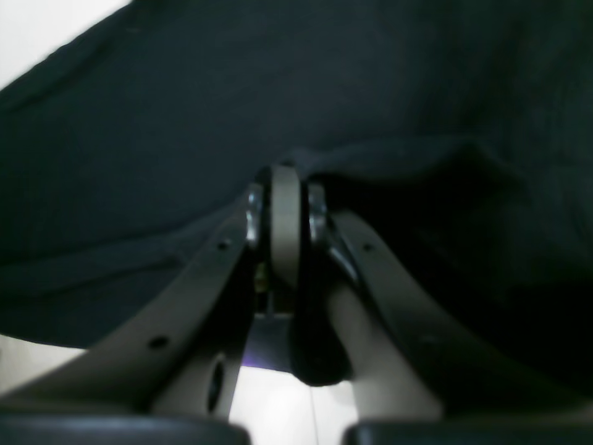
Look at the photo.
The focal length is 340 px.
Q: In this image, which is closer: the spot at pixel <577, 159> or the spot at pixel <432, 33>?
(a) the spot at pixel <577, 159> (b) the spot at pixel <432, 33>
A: (a) the spot at pixel <577, 159>
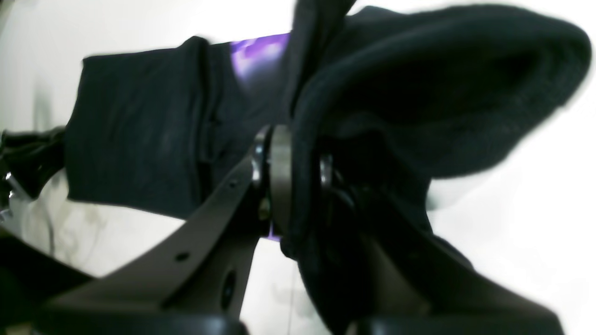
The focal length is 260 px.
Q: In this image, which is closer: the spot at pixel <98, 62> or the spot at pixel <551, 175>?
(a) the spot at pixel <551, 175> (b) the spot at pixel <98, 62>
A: (a) the spot at pixel <551, 175>
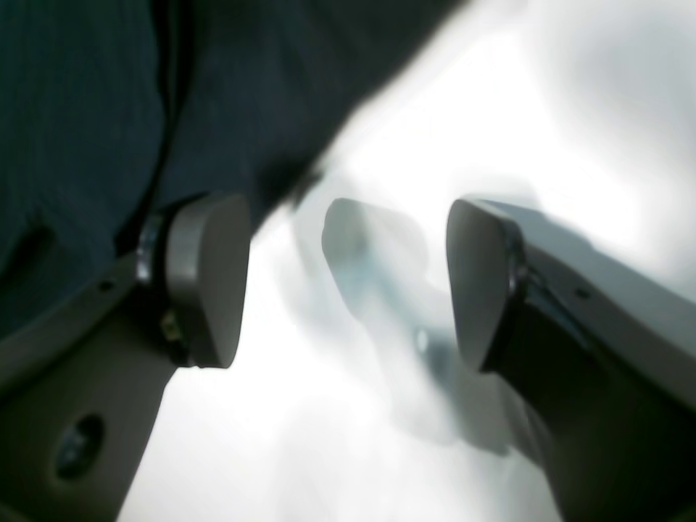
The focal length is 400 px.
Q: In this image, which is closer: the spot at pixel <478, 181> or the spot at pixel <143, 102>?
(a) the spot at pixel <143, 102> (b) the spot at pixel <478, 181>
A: (b) the spot at pixel <478, 181>
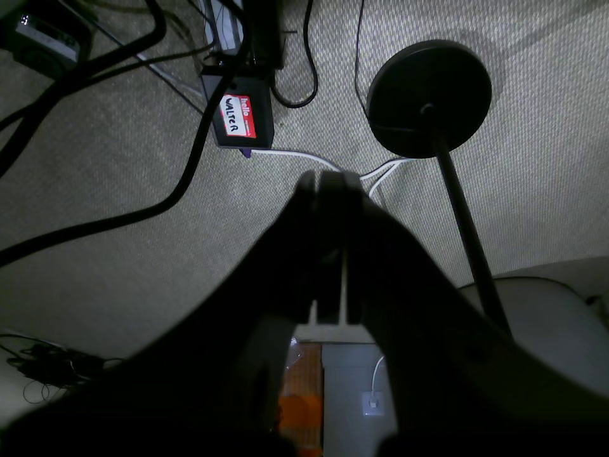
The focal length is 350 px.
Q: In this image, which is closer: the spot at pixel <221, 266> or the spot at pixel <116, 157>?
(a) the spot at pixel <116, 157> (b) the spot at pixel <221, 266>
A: (a) the spot at pixel <116, 157>
